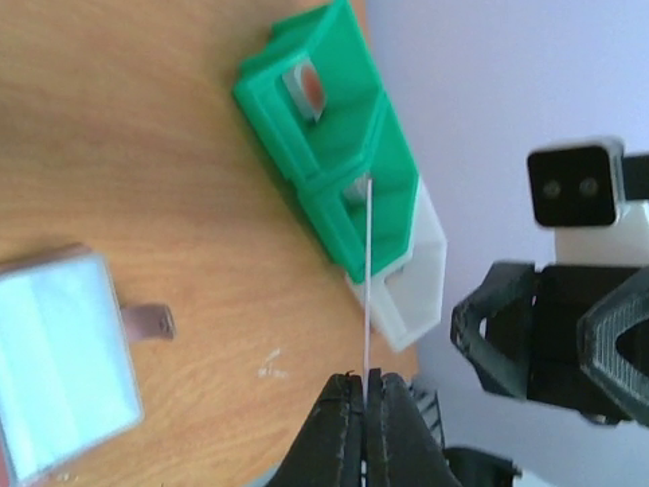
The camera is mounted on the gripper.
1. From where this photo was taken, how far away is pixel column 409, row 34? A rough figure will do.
83 centimetres
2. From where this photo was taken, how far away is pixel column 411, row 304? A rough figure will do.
63 centimetres
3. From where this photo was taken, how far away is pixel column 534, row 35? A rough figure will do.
74 centimetres
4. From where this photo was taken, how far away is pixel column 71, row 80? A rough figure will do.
31 centimetres
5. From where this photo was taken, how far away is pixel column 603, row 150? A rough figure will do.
23 centimetres
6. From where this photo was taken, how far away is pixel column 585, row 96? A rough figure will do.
71 centimetres
